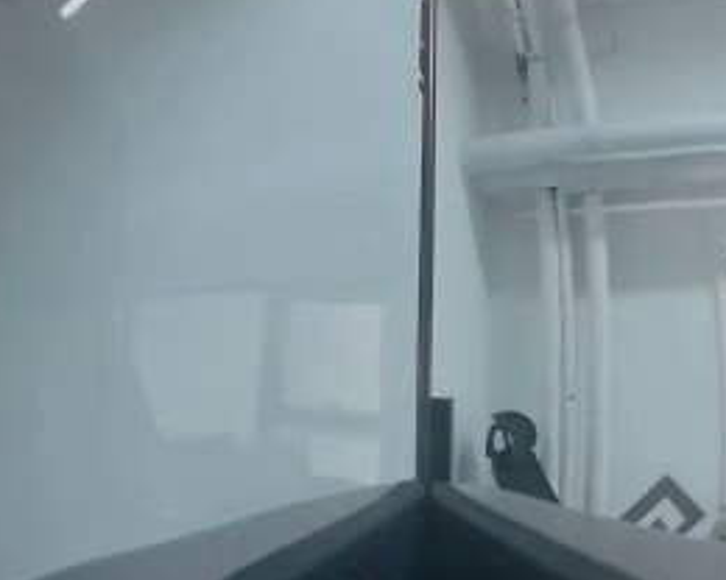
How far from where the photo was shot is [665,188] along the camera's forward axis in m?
1.59

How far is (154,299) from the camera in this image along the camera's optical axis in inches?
4.58

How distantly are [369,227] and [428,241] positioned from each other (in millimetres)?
79

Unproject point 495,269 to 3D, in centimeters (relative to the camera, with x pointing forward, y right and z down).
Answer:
(190.6, 62.0, -9.8)

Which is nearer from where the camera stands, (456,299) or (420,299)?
(420,299)

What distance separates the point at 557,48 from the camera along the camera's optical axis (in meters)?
1.62

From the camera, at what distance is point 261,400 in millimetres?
154

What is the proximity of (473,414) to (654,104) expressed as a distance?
5.257ft

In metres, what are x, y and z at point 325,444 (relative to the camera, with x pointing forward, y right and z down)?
(0.189, -0.018, 0.071)

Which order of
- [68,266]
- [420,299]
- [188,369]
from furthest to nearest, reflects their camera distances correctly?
[420,299] > [188,369] > [68,266]

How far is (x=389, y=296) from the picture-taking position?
25.1 cm

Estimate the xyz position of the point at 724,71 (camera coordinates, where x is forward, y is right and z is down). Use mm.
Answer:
(1396, 1658, -1038)

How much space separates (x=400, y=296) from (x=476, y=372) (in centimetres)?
148.9

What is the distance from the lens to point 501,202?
1949 mm

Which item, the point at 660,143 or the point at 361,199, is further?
the point at 660,143

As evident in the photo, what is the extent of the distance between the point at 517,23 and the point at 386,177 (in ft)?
6.13

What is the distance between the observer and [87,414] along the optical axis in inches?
3.80

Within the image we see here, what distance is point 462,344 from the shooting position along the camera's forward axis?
1510 mm

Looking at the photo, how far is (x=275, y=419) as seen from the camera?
161 mm

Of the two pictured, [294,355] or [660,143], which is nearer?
[294,355]

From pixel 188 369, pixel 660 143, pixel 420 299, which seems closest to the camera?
pixel 188 369

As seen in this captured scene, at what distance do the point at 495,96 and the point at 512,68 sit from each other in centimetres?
20.2

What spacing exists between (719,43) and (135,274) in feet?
8.22
